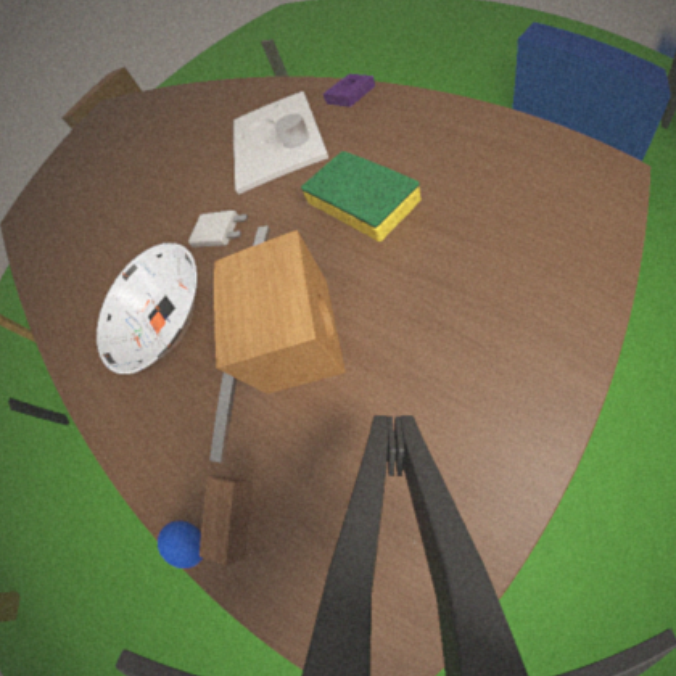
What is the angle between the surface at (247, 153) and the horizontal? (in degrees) 0
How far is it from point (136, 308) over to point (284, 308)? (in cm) 22.8
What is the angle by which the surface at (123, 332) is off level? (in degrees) 50
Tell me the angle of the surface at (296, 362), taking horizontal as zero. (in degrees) 90
